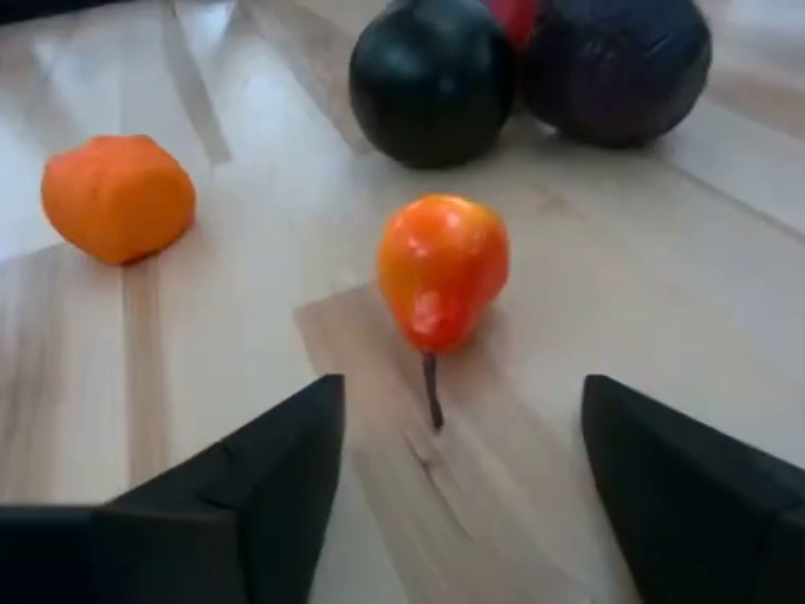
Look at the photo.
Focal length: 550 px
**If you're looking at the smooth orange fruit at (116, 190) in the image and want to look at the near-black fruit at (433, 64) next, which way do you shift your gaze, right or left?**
Right.

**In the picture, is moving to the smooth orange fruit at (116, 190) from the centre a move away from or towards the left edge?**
Towards.

